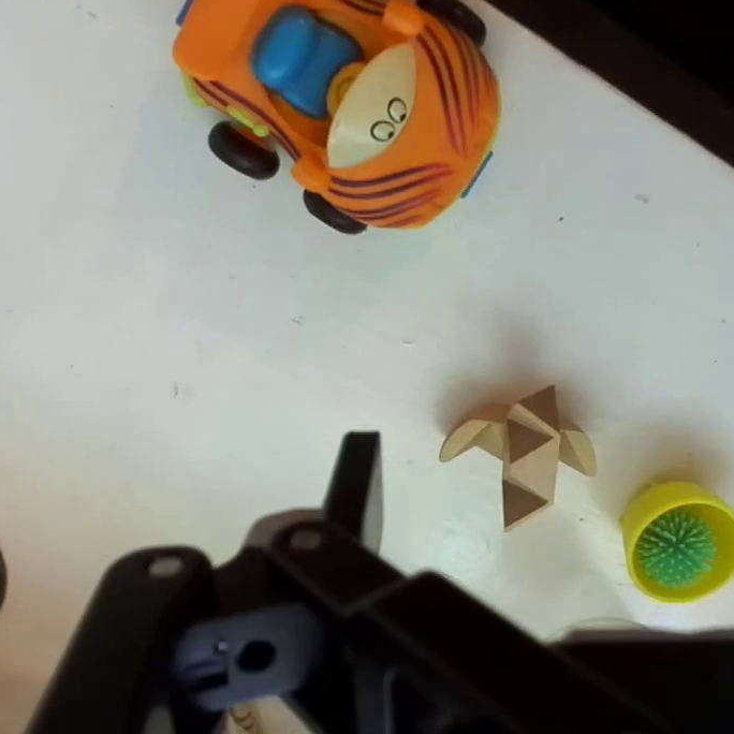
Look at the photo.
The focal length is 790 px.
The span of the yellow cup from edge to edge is 5.7 cm.
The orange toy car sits 25.9 cm from the camera.
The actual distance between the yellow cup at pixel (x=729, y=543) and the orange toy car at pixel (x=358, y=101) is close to 25.6 cm.
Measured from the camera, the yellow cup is 36.5 cm away.
